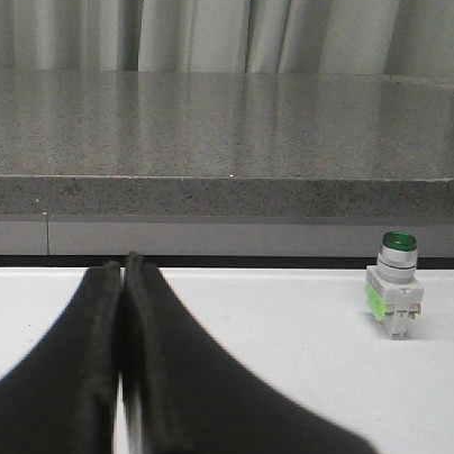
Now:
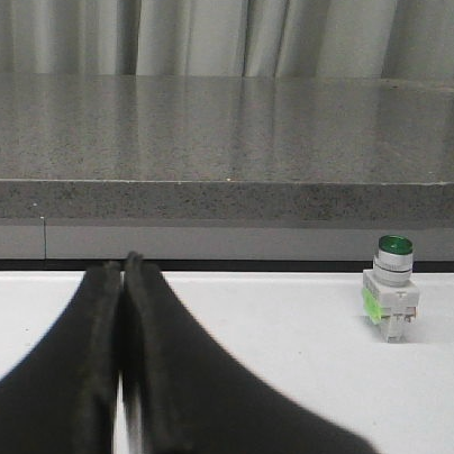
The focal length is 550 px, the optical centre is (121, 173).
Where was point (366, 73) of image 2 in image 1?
[369, 71]
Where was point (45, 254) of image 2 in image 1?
[47, 250]
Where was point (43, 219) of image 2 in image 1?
[45, 215]
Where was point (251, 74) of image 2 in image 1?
[253, 71]
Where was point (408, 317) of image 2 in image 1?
[412, 314]
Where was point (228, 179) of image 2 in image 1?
[231, 175]
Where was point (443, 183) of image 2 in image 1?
[447, 180]
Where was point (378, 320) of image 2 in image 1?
[381, 317]
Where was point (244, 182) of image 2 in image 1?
[247, 178]
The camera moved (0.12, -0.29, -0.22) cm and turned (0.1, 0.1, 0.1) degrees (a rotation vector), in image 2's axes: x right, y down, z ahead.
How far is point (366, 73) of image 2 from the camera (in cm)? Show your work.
In image 1: (369, 71)
Lens distortion: small
With the camera's turn undone = (369, 71) rotated by (-0.1, -0.1, -0.1) degrees = (368, 72)
Shift in x = 368 - 366 = 2 px, too small to triangulate
Estimated depth ≈ 113.9 cm
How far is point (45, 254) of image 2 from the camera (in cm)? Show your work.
In image 1: (47, 250)
Lens distortion: small
With the camera's turn undone = (47, 250) rotated by (-0.1, -0.1, -0.1) degrees = (46, 251)
Shift in y = 251 - 254 = -3 px, too small to triangulate
Estimated depth ≈ 55.1 cm
